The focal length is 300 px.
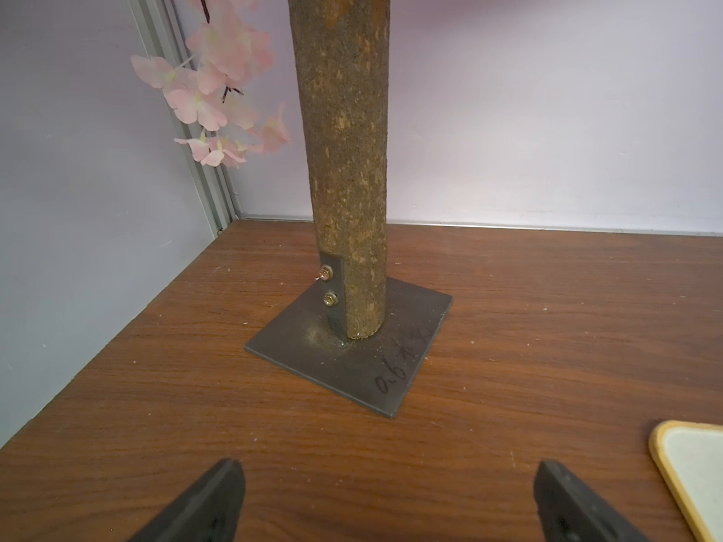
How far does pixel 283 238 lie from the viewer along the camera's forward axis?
414mm

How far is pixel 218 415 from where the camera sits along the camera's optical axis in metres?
0.214

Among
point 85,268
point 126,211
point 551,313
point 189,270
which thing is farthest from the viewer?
point 189,270

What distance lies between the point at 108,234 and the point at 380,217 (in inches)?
10.93

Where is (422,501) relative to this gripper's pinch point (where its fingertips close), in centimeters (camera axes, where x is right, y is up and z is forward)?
(2.6, -6.5, 6.9)

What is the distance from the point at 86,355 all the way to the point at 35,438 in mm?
89

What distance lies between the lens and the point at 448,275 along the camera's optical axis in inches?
12.78

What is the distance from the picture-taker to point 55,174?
27.4 cm

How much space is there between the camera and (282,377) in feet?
0.767

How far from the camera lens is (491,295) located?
293mm

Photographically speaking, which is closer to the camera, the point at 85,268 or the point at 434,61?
the point at 85,268

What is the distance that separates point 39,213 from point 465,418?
1.167 feet

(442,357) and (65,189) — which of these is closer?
(442,357)

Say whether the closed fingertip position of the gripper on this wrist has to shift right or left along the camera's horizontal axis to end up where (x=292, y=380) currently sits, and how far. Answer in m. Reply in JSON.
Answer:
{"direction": "left", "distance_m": 0.059}

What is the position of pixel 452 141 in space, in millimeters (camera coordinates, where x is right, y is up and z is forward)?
(117, 153, 385)

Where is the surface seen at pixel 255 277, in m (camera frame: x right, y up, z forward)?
(-0.116, -0.008, 0.348)

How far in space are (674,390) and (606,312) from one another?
8.0 centimetres

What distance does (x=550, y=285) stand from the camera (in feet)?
0.989

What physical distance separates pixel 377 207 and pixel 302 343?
125 millimetres

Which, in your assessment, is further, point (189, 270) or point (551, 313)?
point (189, 270)

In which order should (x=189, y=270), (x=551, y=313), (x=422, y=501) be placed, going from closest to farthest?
(x=422, y=501) → (x=551, y=313) → (x=189, y=270)

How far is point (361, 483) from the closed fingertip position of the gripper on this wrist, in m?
0.100

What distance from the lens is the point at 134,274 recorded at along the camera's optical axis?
33.8cm

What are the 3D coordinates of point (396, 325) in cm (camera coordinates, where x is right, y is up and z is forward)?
(3.2, -4.6, 26.3)

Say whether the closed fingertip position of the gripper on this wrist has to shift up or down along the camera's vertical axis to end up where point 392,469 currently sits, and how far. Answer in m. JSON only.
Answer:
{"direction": "down", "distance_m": 0.056}

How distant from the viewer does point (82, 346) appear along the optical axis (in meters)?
0.288

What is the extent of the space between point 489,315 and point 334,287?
0.148m
